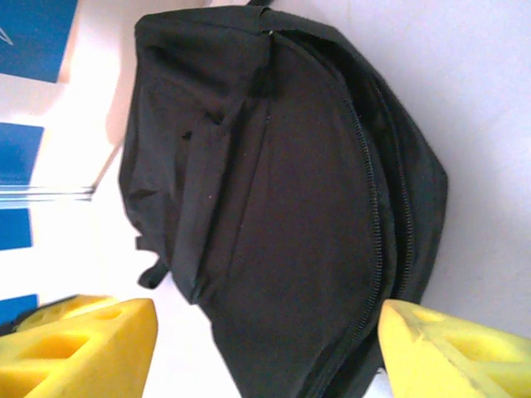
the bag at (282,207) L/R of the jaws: right
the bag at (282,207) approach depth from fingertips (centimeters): 16.0
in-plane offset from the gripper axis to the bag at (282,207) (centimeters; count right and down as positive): [1.2, 5.0]
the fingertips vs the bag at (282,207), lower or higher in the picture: lower
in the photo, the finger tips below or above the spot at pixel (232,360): above
